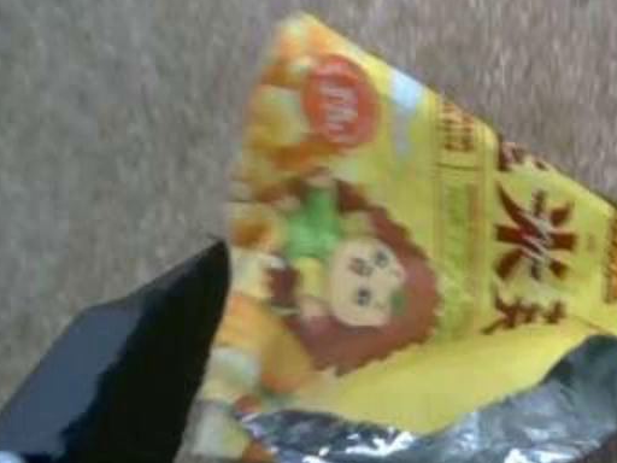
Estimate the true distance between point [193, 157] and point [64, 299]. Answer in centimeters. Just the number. 4.2
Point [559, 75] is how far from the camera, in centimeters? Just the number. 13.2
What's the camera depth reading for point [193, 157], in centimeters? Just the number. 15.8
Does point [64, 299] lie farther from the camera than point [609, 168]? yes
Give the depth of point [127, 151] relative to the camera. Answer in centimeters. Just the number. 16.5
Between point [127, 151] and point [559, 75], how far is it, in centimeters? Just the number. 11.3
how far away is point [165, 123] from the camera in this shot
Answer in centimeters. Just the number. 16.4
